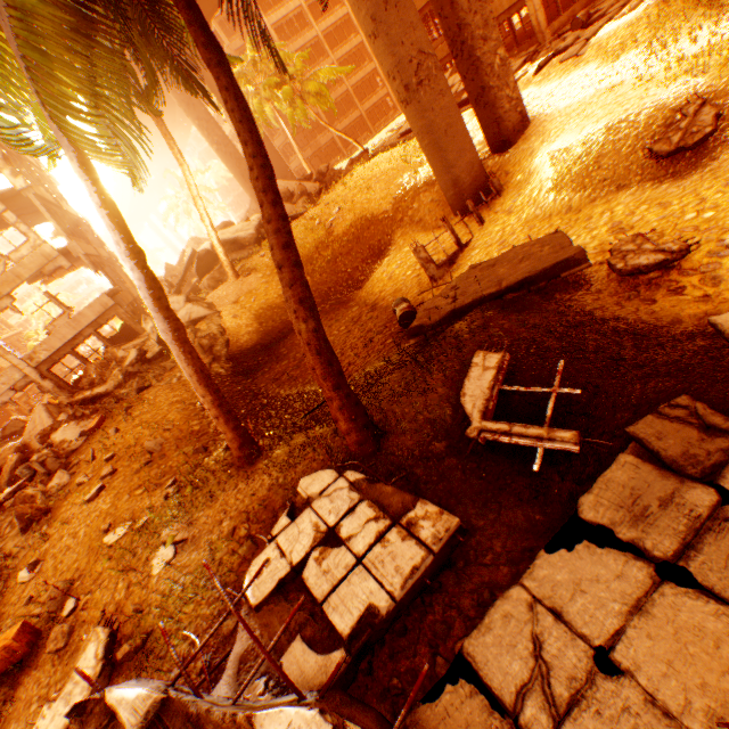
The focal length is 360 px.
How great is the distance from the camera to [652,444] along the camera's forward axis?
3.59m

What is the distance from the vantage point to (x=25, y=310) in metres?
56.1

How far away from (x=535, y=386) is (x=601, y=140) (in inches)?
332

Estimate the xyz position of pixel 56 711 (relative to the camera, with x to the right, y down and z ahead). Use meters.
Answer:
(-3.76, 4.24, 4.45)

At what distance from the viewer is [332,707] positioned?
2553mm

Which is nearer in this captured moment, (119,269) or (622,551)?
(622,551)

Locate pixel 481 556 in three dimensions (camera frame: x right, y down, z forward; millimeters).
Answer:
(1235, 2030, 3855)

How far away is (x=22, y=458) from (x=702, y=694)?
2182 centimetres

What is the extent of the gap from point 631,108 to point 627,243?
547cm

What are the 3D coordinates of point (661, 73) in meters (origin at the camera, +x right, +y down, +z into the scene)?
(8.24, -8.08, 10.12)

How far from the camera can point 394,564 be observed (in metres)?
3.62

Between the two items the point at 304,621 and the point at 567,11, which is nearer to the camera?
the point at 304,621

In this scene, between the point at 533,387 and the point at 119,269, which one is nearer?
the point at 533,387

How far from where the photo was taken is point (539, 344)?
5859mm

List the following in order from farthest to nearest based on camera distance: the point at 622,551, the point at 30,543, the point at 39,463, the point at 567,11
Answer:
the point at 567,11, the point at 39,463, the point at 30,543, the point at 622,551

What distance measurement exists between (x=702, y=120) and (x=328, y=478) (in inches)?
417

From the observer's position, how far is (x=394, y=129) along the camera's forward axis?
36.8 m

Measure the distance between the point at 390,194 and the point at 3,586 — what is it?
18841 millimetres

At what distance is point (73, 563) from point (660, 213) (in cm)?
1348

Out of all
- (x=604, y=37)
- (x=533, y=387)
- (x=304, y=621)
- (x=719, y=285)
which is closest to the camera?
(x=304, y=621)

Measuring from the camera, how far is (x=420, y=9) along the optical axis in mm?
23703

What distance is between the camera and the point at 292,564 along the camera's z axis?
4070 millimetres

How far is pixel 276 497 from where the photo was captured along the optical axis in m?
5.61
